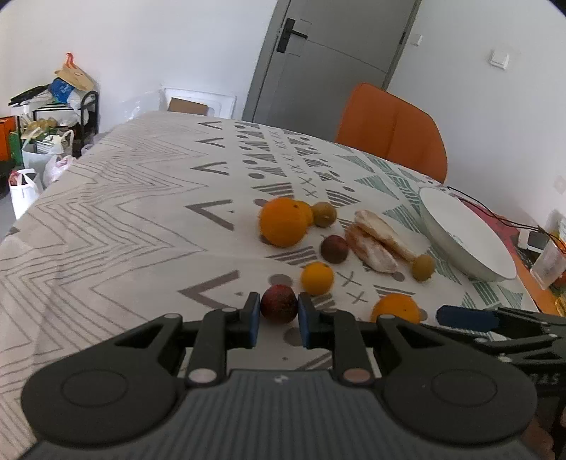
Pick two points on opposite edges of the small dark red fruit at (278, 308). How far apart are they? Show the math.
Real size ≈ 2.3 cm
Endpoints: (278, 324), (280, 284)
Apparent size = √((280 - 278)² + (324 - 284)²) = 40 px
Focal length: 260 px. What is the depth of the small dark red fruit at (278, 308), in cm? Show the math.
Distance from the camera = focal length × real size / apparent size = 260 × 2.3 / 40 = 14.9 cm
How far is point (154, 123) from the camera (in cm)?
35.8
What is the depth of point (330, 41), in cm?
127.1
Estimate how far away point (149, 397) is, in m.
0.047
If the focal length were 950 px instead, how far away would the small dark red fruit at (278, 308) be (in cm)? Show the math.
Distance from the camera = focal length × real size / apparent size = 950 × 2.3 / 40 = 54.6 cm
